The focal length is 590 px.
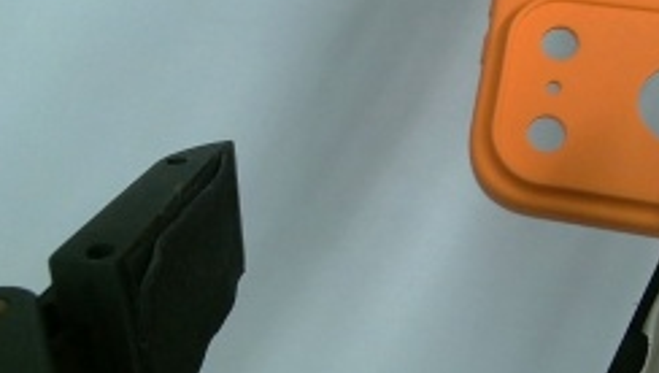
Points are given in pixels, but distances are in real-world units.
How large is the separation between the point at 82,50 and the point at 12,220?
0.072m

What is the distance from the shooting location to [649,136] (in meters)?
0.109

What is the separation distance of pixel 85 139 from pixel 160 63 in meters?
0.042

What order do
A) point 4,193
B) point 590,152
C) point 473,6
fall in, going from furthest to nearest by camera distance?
point 473,6
point 4,193
point 590,152

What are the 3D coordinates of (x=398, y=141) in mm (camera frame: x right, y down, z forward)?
(31, -20, 256)

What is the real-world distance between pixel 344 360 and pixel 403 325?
1.11 inches

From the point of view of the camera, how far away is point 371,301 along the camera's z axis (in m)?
0.247

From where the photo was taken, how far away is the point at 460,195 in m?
0.255

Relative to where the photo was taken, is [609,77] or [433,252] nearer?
[609,77]

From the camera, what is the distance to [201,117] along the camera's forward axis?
0.830 ft

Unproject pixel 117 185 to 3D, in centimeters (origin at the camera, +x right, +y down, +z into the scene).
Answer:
(-8.3, -0.1, 24.8)

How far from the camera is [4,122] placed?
249 millimetres

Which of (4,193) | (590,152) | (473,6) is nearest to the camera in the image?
(590,152)

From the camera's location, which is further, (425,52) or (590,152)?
(425,52)

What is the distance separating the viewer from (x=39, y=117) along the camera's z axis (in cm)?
25.0

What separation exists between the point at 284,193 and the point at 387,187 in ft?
0.142

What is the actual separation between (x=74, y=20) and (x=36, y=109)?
0.040 metres

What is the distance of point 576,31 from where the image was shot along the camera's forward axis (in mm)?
115

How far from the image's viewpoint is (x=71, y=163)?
248 millimetres

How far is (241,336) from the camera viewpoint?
0.242 metres

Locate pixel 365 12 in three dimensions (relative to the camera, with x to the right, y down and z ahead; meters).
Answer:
(0.017, -0.079, 0.264)

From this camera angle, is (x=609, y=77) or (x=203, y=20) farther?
(x=203, y=20)

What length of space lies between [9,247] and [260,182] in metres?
0.096
